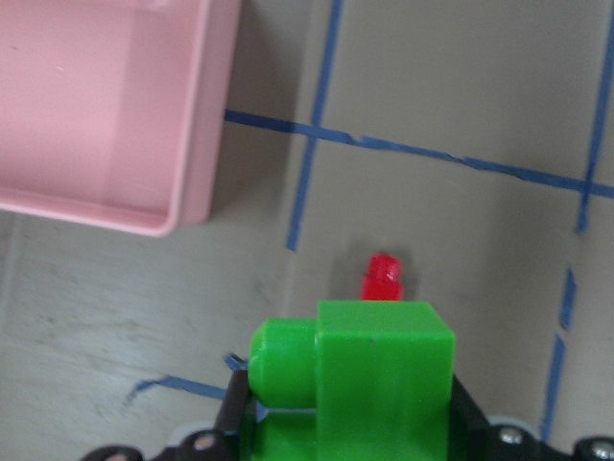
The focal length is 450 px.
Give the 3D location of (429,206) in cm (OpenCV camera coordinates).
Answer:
(10.3, -2.1, 38.4)

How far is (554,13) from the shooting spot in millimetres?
379

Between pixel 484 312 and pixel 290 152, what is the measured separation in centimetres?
21.6

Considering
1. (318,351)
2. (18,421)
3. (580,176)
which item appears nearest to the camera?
(318,351)

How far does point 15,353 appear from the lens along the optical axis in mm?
405

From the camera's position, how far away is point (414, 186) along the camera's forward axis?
385mm

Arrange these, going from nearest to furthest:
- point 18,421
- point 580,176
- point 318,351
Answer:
1. point 318,351
2. point 580,176
3. point 18,421

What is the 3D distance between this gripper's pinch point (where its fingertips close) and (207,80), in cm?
24.5

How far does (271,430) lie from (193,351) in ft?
0.897

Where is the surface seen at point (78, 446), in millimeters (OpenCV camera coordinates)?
(-208, 194, 400)

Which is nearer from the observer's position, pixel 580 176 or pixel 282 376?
pixel 282 376

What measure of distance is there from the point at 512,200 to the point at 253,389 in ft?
1.031

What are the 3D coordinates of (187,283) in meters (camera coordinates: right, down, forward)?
(-0.108, 0.047, 0.396)

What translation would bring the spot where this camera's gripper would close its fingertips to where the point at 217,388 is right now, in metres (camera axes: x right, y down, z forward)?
(-0.093, 0.081, 0.233)

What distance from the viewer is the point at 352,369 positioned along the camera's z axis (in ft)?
0.421

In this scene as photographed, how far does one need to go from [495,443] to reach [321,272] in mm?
285

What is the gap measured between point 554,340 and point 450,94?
0.744 ft

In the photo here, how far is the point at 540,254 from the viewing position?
378 mm

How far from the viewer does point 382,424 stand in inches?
5.14

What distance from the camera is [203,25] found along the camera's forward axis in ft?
0.946

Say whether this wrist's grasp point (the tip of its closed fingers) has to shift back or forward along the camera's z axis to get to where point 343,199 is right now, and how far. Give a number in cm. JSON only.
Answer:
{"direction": "forward", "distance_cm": 22.8}

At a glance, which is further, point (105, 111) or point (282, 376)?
point (105, 111)

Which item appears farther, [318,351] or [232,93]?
[232,93]

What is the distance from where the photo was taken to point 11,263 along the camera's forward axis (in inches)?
16.00

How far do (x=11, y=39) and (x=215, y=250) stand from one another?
10.57 inches

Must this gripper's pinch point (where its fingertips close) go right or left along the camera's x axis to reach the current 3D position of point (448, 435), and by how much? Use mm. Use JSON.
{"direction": "right", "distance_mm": 30}

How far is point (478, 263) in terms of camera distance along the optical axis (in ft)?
1.250
